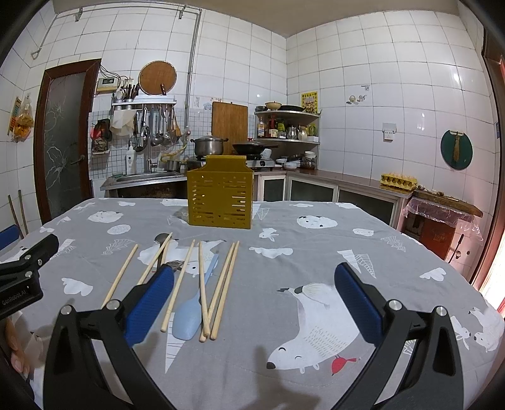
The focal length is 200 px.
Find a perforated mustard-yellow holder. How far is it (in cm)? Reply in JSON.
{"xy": [220, 188], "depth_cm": 43.1}
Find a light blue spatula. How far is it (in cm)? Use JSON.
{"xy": [188, 313], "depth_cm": 19.0}
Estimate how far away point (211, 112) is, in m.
1.77
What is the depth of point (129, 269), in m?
0.25
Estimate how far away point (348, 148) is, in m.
1.78
